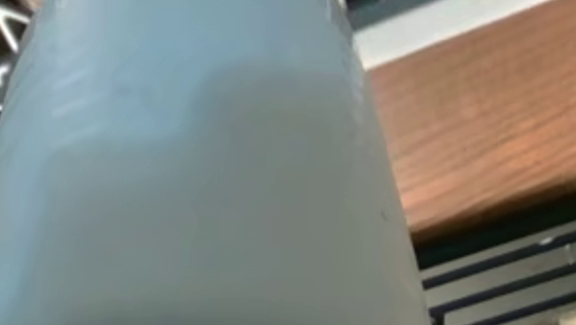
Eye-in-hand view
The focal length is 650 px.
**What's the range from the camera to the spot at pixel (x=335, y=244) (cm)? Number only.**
7.7

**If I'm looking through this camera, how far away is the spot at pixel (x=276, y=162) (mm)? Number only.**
79

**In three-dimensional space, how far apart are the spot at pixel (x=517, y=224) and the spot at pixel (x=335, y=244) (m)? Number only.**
0.294

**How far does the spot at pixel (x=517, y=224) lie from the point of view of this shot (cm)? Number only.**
34.9

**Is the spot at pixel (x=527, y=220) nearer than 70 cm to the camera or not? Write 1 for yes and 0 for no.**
1

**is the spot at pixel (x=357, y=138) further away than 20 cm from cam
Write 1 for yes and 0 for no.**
0

